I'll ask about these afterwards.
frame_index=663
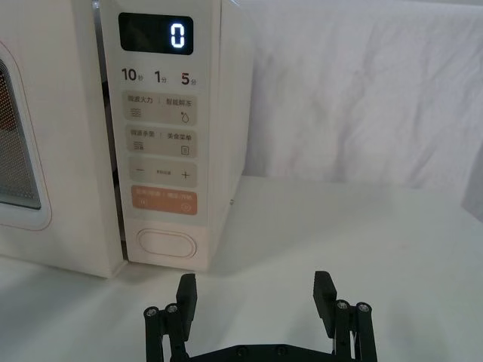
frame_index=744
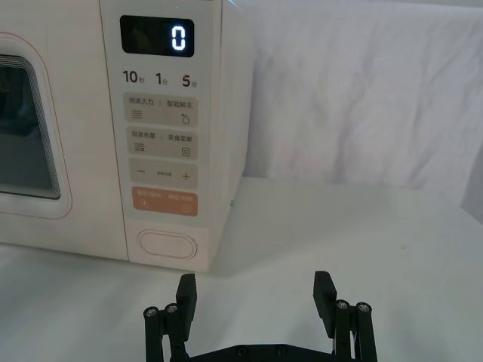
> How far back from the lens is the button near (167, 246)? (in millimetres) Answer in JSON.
{"answer_mm": 278}
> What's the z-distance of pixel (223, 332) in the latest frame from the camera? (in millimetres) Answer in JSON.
{"answer_mm": 244}
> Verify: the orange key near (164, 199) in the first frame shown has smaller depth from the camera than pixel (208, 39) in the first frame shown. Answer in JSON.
{"answer": false}
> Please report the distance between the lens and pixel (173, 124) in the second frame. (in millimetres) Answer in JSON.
{"answer_mm": 229}
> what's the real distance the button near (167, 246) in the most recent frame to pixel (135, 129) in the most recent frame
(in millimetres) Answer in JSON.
{"answer_mm": 111}
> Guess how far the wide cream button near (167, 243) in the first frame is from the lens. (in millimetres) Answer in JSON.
{"answer_mm": 277}
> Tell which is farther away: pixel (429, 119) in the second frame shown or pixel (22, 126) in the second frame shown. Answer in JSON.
{"answer": "pixel (429, 119) in the second frame shown"}
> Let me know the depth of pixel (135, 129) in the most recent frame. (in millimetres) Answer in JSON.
{"answer_mm": 235}
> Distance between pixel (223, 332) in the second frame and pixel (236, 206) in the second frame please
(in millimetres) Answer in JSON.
{"answer_mm": 213}
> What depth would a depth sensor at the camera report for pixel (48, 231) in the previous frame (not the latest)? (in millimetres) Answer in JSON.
{"answer_mm": 269}
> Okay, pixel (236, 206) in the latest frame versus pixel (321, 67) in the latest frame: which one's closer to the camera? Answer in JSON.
{"answer": "pixel (236, 206) in the latest frame"}
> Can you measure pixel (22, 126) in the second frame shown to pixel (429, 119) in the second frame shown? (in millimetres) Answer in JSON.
{"answer_mm": 614}
